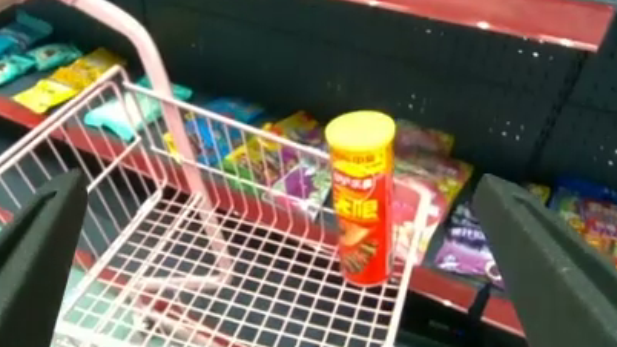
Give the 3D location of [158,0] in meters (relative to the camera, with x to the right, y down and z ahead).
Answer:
(-0.325, -0.370, 1.074)

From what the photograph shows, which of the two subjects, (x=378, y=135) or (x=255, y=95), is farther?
(x=255, y=95)

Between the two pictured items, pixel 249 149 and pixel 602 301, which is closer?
pixel 602 301

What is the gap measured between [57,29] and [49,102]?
309 millimetres

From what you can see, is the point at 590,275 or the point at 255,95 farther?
the point at 255,95

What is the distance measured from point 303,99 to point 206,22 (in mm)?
259

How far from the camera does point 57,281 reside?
0.102 metres

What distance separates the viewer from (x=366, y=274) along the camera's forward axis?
0.608 metres

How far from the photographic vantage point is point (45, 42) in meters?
1.256

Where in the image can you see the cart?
(217, 281)

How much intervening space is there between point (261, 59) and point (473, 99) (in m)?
0.416

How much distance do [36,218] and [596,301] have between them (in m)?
0.110

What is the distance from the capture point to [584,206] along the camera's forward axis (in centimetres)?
85.7

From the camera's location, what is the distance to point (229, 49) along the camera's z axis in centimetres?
106.7

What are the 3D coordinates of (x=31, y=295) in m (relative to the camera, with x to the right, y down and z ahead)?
(-0.053, 0.023, 0.088)

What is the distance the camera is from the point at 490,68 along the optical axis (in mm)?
877

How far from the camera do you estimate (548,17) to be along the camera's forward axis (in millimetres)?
526

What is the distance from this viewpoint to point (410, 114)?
0.983m
